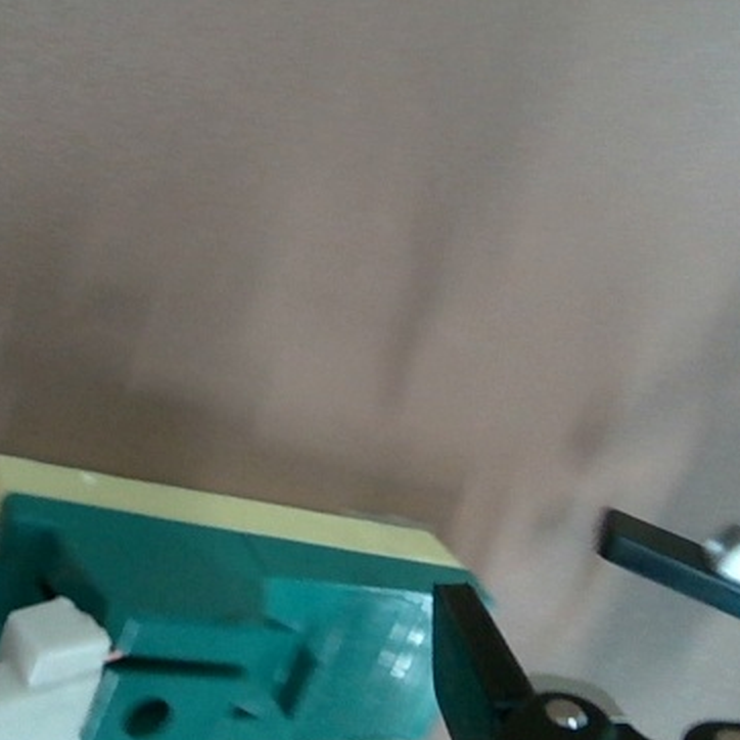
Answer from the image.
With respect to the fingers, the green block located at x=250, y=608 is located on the right.
